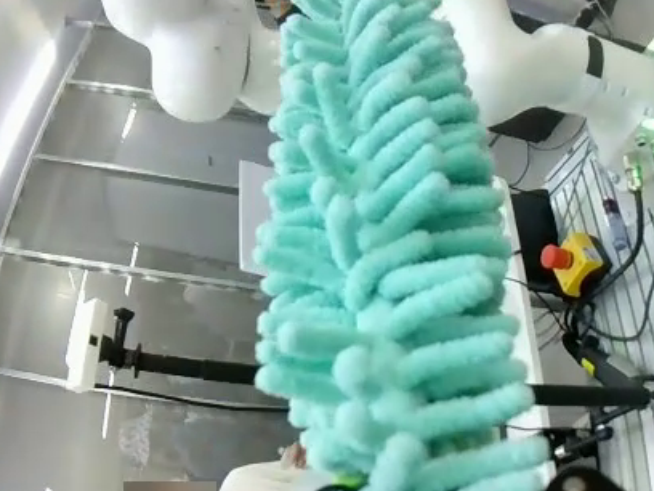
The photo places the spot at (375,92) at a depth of 0.4 ft.
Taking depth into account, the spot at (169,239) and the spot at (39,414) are 3.8 ft apart.
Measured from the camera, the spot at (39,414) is 7.6 ft away.
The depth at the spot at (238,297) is 9.7 ft.
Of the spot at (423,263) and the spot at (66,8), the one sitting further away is the spot at (66,8).
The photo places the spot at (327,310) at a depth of 0.4 ft.
